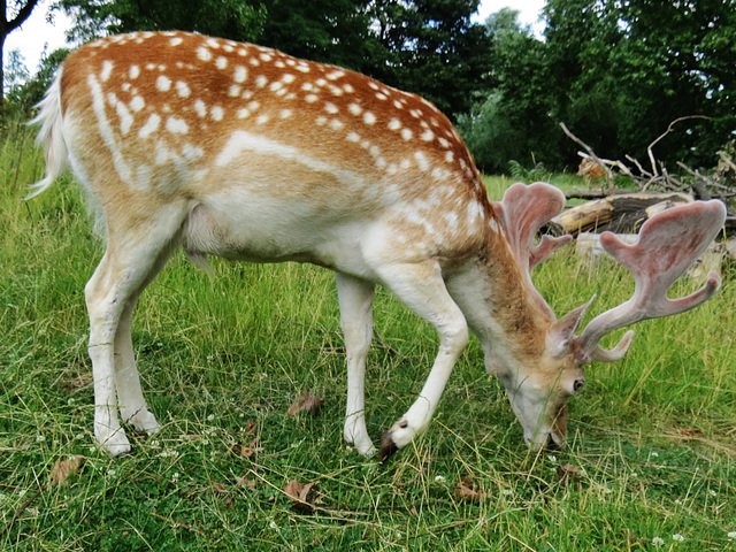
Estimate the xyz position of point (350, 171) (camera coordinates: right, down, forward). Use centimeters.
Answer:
(-7, -43, 263)

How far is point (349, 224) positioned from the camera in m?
2.74

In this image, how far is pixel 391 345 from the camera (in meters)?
4.41

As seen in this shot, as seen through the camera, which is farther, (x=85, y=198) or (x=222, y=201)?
(x=85, y=198)

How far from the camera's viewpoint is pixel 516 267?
3080mm

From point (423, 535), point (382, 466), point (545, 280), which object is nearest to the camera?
point (423, 535)

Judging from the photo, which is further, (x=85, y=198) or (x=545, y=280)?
(x=545, y=280)

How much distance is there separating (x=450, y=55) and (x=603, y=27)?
7.90 metres

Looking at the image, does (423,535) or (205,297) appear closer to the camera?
(423,535)

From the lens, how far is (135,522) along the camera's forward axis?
2.36m

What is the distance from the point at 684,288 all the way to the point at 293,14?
15456 mm

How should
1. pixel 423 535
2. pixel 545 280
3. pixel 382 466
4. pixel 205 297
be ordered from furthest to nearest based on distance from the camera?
pixel 545 280 → pixel 205 297 → pixel 382 466 → pixel 423 535

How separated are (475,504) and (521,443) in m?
0.70

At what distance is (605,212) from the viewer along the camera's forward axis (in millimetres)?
6395

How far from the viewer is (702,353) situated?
4.34m

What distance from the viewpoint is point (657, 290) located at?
9.52ft

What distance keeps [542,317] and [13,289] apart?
3346 millimetres

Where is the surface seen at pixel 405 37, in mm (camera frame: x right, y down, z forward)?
(1661, -10606, 28609)

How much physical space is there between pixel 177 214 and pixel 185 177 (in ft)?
0.54

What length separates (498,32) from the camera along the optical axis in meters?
42.9

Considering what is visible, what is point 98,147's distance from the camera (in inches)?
105

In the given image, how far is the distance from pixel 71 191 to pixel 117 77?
3894 mm

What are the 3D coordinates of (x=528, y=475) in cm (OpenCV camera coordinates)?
(71, 88, 283)
